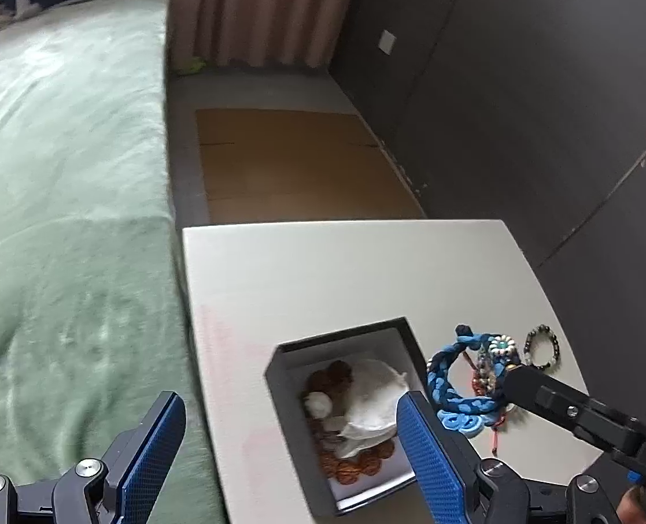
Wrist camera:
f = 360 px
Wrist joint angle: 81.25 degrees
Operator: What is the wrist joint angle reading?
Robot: 81.25 degrees
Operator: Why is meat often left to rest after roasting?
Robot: Resting helps the meat keep more of its juices when it is cut.
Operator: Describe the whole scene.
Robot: A white table holds an open dark-edged box with brown and white items inside, and some bracelets lie beside it. A bed or similar surface with a pale green cover is on the left, and a dark wall is on the right. A brown sheet lies on the floor beyond the table, and blue and black gripper parts show at the bottom.
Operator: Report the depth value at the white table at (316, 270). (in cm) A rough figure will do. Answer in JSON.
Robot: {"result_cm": 34}
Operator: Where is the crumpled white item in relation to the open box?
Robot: The crumpled white item is inside the open box.
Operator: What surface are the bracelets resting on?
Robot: They are resting on a white tabletop.
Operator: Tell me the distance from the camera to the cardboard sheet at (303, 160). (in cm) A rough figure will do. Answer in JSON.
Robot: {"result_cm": 116}
